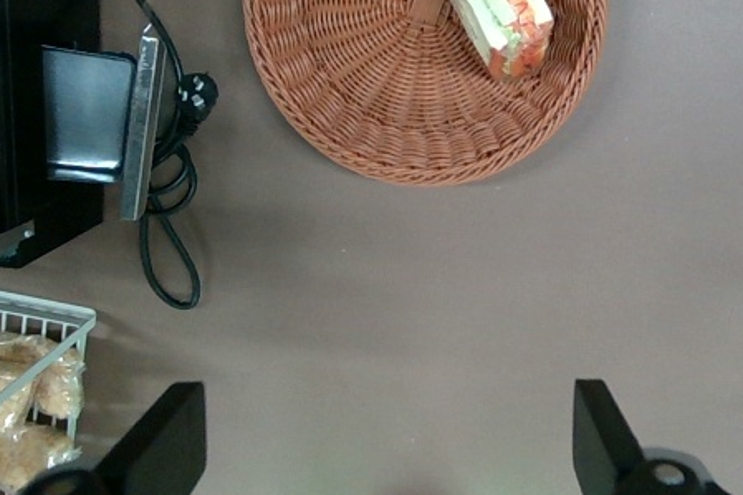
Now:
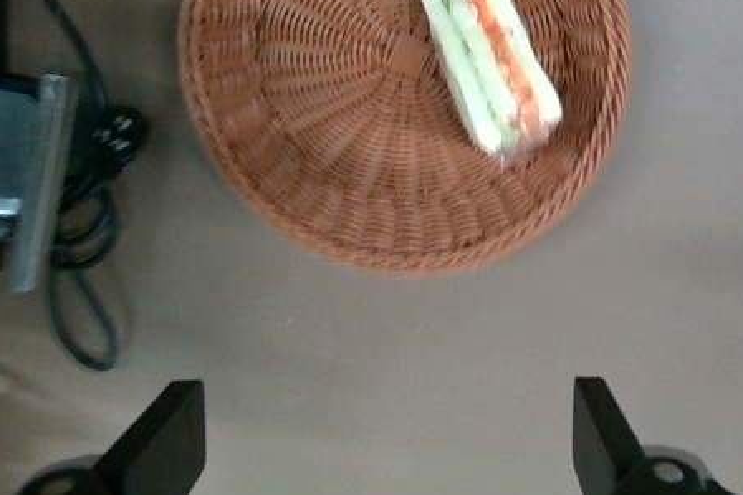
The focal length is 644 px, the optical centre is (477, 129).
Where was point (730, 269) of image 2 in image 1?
[715, 168]
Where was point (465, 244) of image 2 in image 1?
[487, 155]
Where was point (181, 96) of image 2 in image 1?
[242, 61]
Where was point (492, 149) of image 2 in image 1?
[499, 52]
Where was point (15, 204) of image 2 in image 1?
[116, 155]
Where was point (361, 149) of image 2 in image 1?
[393, 90]
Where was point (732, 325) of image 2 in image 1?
[724, 218]
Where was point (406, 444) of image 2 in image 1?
[452, 355]
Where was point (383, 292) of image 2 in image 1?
[421, 216]
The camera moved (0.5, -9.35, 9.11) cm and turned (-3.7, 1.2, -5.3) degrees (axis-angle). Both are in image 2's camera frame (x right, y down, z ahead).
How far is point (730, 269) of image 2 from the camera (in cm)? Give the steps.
In image 1: (715, 168)
Lens distortion: small
Without the rotation = (715, 168) rotated by (3.7, -1.2, 5.3) degrees = (696, 147)
Parallax in y = 147 - 269 = -122 px
Pixels from centre = 147 - 129 = 18 px
Depth = (focal length * move down - pixels from centre * move ahead) / parallax = (644 * (-9.35) - 18 * 9.11) / (-122) = (-6021.4 - 163.98) / (-122) = -6185.38 / (-122) = 50.7 cm
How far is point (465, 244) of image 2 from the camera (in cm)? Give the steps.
In image 1: (487, 155)
Lens distortion: small
Without the rotation = (487, 155) rotated by (3.7, -1.2, 5.3) degrees = (473, 114)
Parallax in y = 114 - 244 = -130 px
Pixels from centre = 114 - 129 = -15 px
Depth = (focal length * move down - pixels from centre * move ahead) / parallax = (644 * (-9.35) - (-15) * 9.11) / (-130) = (-6021.4 - (-136.65)) / (-130) = -5884.75 / (-130) = 45.3 cm
